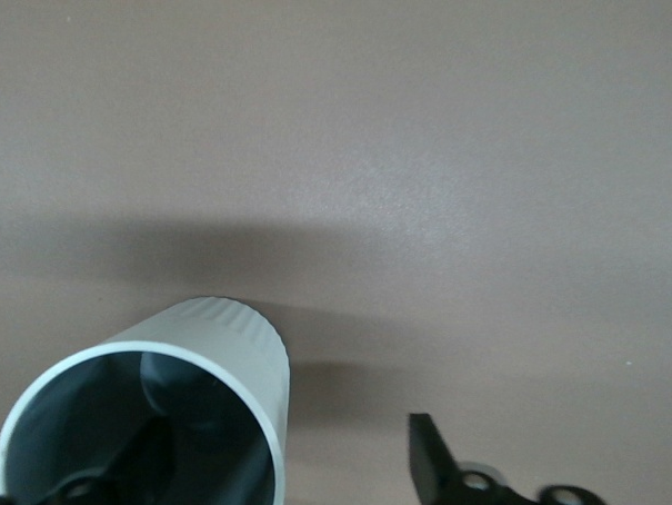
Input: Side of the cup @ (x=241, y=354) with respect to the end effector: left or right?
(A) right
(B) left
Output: B
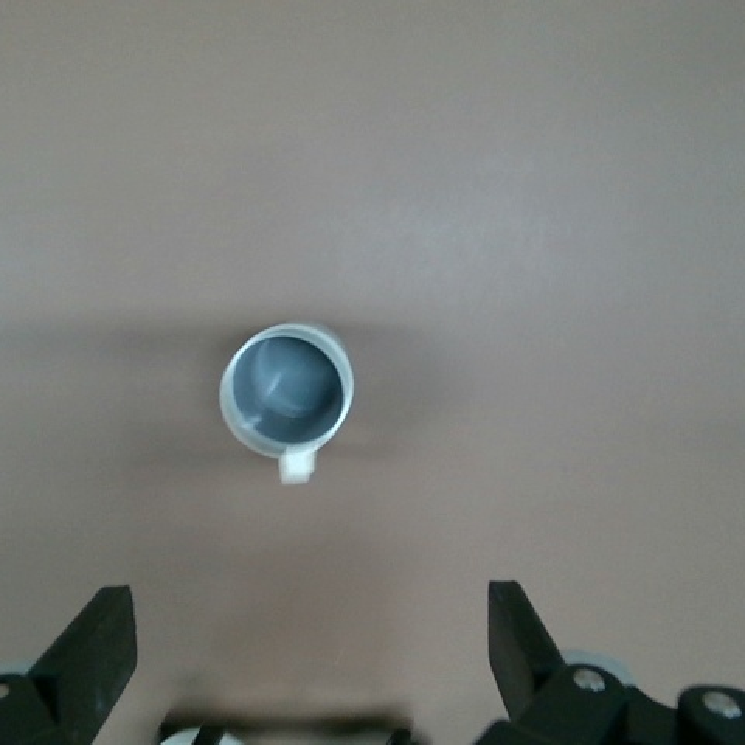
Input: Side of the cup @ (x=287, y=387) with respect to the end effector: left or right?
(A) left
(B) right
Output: A
